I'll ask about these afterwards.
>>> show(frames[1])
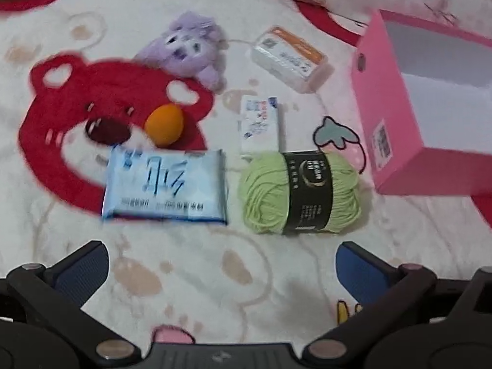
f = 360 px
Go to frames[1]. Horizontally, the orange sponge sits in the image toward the left.
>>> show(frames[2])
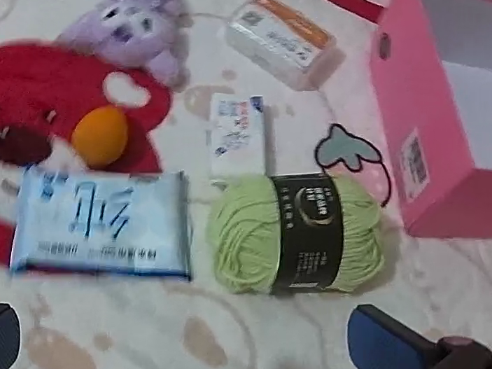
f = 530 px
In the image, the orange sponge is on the left.
